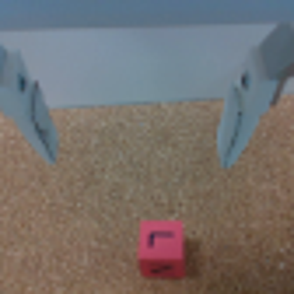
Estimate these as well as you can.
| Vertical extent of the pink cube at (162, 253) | 1.4 in |
